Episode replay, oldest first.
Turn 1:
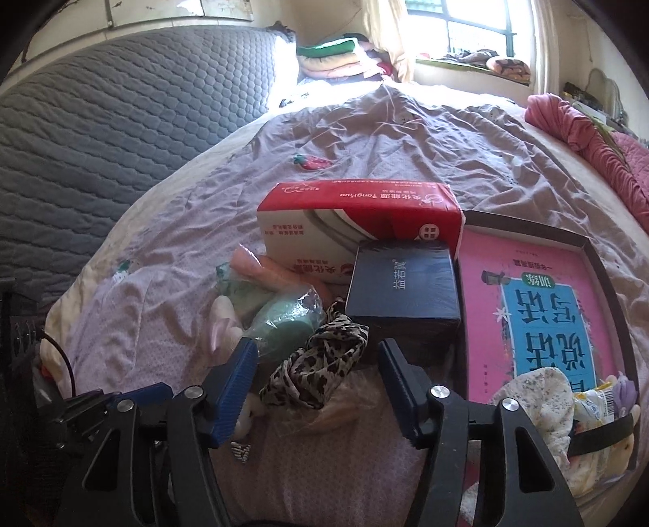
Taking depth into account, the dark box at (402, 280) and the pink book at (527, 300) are 5.9 inches apart.
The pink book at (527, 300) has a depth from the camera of 7.1 inches.
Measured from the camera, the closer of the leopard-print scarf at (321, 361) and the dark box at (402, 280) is the leopard-print scarf.
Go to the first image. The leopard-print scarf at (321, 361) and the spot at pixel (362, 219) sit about 4.6 inches from each other.
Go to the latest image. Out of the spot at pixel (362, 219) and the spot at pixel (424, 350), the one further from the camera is the spot at pixel (362, 219).
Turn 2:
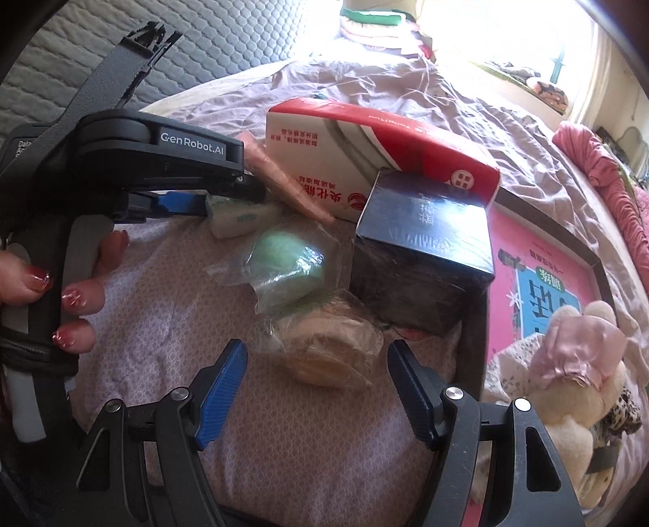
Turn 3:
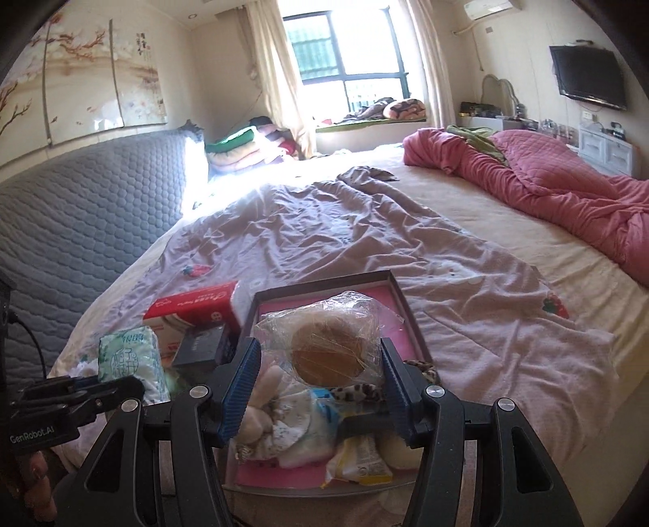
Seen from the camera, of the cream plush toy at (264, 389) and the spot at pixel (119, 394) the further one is the cream plush toy at (264, 389).
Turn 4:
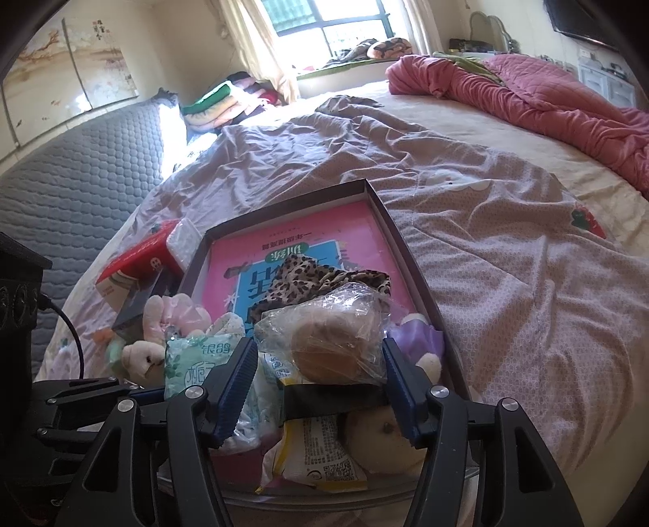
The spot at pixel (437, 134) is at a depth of 15.2 inches.
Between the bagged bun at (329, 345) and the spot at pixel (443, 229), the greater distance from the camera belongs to the spot at pixel (443, 229).
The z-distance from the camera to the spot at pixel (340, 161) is 14.7 inches.
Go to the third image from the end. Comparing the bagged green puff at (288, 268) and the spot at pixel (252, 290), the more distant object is the spot at pixel (252, 290).
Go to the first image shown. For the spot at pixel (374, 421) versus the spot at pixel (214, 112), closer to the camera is the spot at pixel (374, 421).
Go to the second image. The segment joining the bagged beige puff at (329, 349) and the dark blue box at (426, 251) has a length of 2.5 inches.
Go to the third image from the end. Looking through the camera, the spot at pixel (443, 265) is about 4.2 inches away.
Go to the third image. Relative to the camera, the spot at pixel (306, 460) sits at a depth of 7.4 inches.
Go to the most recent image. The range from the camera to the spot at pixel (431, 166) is 13.0 inches.
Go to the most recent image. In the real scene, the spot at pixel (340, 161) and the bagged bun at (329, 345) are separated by 13.5 inches, point to point.
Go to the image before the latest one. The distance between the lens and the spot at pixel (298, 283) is 16.0 inches.
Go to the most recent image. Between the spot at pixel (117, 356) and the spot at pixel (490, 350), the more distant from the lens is the spot at pixel (117, 356).
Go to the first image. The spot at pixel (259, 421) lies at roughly 6.3 inches from the camera.
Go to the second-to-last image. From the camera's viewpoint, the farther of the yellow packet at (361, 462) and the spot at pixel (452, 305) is the spot at pixel (452, 305).
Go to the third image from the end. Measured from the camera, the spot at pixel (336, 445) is 4.4 inches away.
